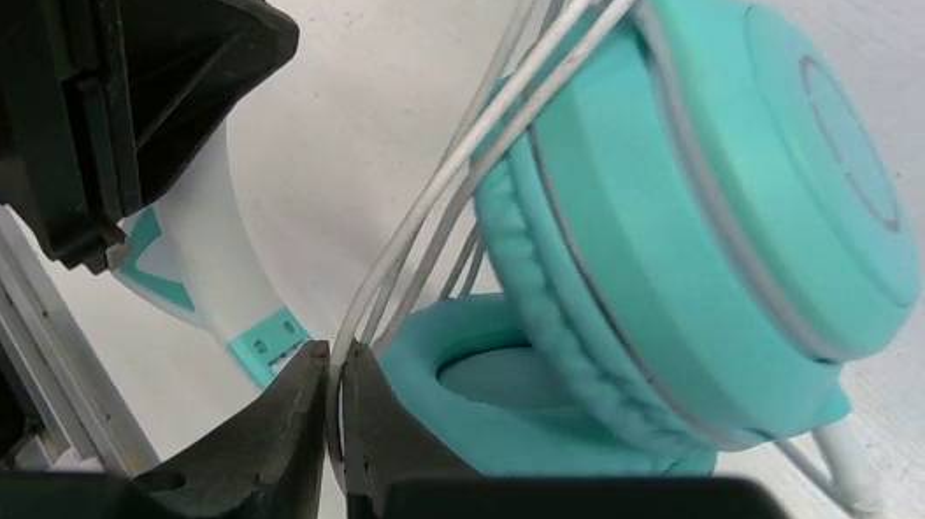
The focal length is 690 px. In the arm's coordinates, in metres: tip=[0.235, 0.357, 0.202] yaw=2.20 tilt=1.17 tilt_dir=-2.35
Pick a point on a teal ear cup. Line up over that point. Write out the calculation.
Teal ear cup: pixel (750, 169)
Where the gripper would land: (497, 413)
Gap right in the image ≈ 0.081 m
Gap up in the image ≈ 0.023 m
Image right, in the arm's axes = (cos(yaw), sin(yaw)) = (cos(2.20), sin(2.20)) = (-0.589, 0.808)
Image up, in the arm's axes = (-sin(yaw), cos(yaw)) = (-0.808, -0.589)
Move = gap right × image right + gap up × image up = 0.081 × (-0.589, 0.808) + 0.023 × (-0.808, -0.589) = (-0.066, 0.052) m
Target = tip + move = (0.235, 0.357) + (-0.066, 0.052) = (0.169, 0.409) m
Distance to move = √((-0.066)² + 0.052²) = 0.084 m
Already lined up (within 0.02 m)? 0.084 ≥ 0.02, so no
